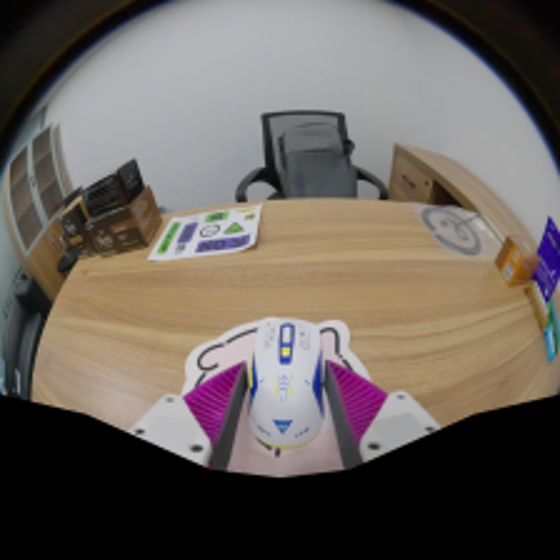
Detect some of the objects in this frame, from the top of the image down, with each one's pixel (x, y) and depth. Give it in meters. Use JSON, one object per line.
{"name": "black office chair", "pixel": [308, 153], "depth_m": 0.831}
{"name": "brown cardboard box", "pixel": [128, 228], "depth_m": 0.335}
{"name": "sticker sheet", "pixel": [226, 231], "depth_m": 0.370}
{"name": "gray round line-art sticker", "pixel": [453, 231], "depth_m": 0.334}

